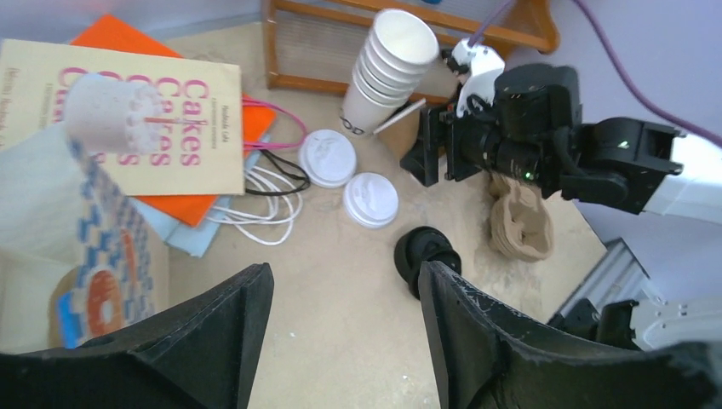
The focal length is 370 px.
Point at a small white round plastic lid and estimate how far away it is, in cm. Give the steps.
Position in the image: (369, 192)
Edges: (343, 200), (398, 200)
Apparent size = 398 - 343 = 55 px
True size ≈ 8.8 cm
Distance = focal length · true size / apparent size = 370 · 8.8 / 55 = 59.2 cm
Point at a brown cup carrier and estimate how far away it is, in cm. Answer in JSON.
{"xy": [522, 232], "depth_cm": 64.3}
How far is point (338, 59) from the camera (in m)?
0.65
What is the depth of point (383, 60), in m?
0.46
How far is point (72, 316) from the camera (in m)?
0.16
